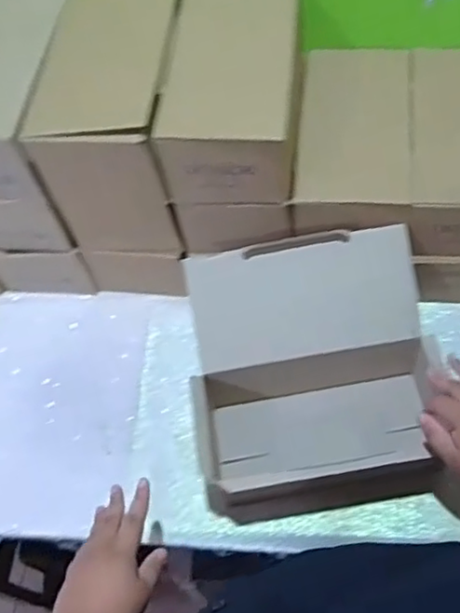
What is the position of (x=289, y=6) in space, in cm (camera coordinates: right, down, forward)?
(7.4, -35.0, 78.7)

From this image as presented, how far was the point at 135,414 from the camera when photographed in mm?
857

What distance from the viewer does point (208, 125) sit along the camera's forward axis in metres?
0.71

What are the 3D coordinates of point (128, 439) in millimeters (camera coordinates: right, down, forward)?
(-129, 176, 843)

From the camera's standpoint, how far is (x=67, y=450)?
848mm

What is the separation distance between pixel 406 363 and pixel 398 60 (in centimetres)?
40.9

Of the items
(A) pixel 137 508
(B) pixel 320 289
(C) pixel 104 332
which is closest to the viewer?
(A) pixel 137 508

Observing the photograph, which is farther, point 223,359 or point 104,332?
point 104,332

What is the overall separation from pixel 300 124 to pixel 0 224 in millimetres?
404

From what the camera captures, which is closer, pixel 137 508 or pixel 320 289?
pixel 137 508

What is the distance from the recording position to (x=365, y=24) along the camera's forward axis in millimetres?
883

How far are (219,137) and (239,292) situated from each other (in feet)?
0.59

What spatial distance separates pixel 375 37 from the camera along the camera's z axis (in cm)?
89.2

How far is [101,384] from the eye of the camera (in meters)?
0.89

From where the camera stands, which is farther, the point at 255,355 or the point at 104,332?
the point at 104,332

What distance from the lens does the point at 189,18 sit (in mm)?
797

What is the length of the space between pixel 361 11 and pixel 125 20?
0.31 meters

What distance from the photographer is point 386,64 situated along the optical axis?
0.87 metres

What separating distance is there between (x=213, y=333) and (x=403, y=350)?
0.782ft

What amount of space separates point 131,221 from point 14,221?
0.500 feet

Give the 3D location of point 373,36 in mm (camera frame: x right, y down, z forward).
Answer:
(200, -364, 892)

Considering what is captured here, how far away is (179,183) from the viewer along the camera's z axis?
0.76 m

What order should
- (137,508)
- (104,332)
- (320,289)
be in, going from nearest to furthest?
(137,508) < (320,289) < (104,332)
